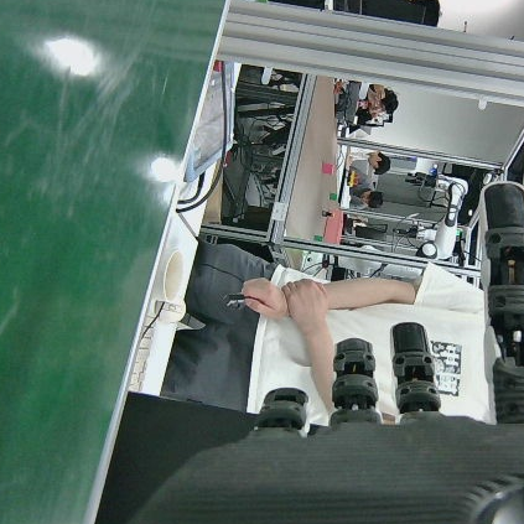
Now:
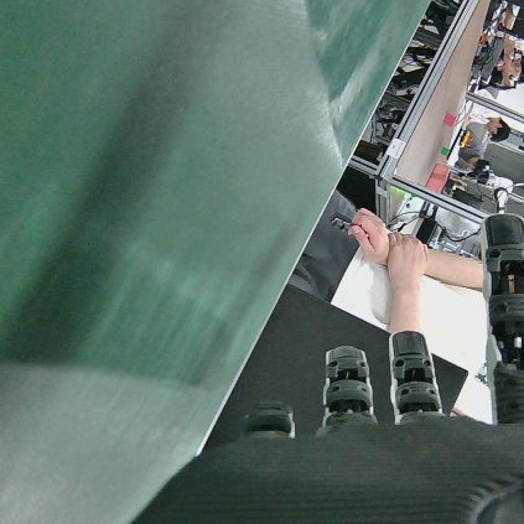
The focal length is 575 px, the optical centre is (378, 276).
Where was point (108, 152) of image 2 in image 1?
out of view
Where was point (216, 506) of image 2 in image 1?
on the gripper
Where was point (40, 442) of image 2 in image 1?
out of view
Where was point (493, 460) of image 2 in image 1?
on the gripper
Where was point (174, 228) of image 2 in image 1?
out of view
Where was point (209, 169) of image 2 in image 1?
out of view
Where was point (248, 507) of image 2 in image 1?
on the gripper
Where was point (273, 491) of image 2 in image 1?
on the gripper
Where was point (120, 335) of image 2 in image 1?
out of view
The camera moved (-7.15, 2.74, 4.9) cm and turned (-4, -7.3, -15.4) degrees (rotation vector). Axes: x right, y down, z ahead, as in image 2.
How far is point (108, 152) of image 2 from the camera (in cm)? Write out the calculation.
Match in image 1: out of view, so can't triangulate
Depth by eye ≈ 11.4 cm
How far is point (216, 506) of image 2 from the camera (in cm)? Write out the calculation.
Match in image 1: it moves with the camera, so can't triangulate
Depth by eye ≈ 8.5 cm
